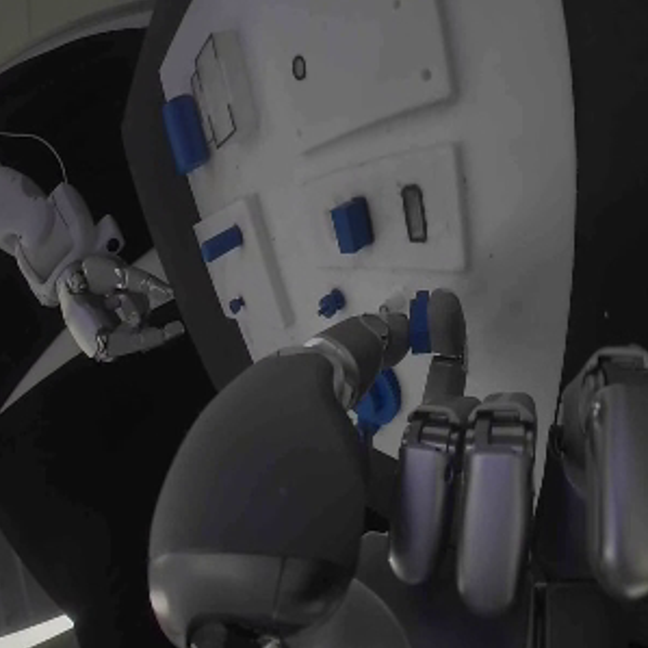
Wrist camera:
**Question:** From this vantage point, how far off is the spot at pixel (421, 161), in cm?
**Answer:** 12.7

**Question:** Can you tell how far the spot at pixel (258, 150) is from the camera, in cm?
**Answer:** 22.6

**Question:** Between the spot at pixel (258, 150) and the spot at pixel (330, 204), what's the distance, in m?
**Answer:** 0.088

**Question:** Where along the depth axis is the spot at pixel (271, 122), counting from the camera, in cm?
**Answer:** 20.2

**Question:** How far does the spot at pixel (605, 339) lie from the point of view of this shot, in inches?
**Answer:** 3.8

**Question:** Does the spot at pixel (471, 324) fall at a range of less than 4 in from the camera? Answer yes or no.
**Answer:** no

